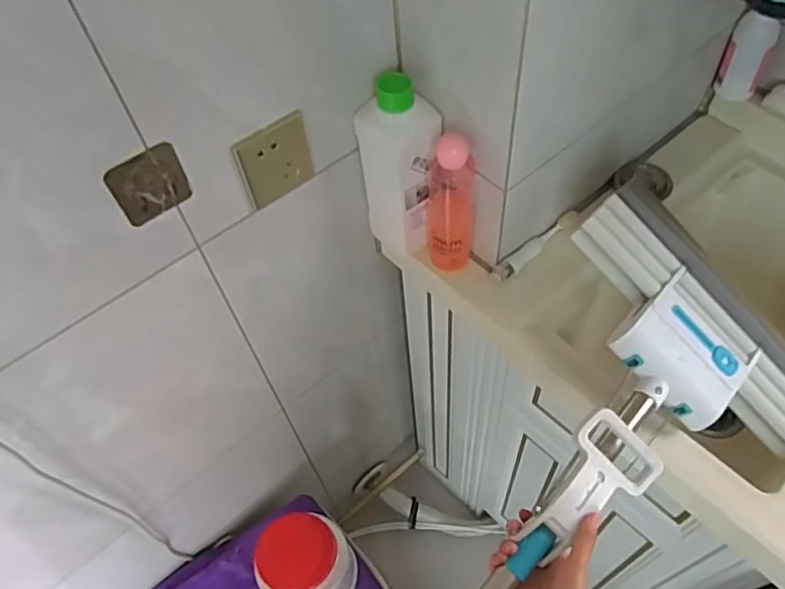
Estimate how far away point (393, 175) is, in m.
0.72
